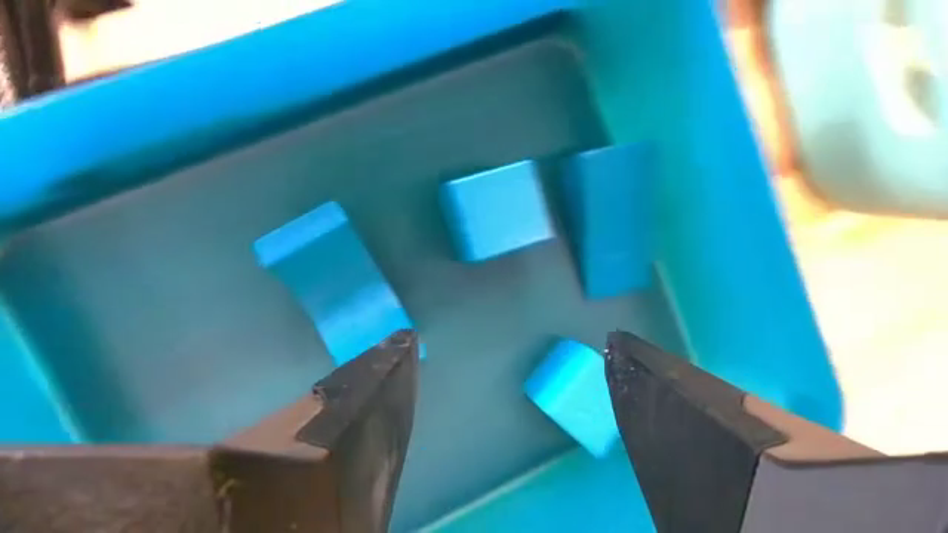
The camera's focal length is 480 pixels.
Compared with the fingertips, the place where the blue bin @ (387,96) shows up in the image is higher.
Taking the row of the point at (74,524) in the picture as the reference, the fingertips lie above it.
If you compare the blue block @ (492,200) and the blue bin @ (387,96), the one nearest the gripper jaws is the blue block.
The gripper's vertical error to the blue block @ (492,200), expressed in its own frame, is 0.021 m up.
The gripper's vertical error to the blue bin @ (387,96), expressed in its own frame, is 0.055 m up.
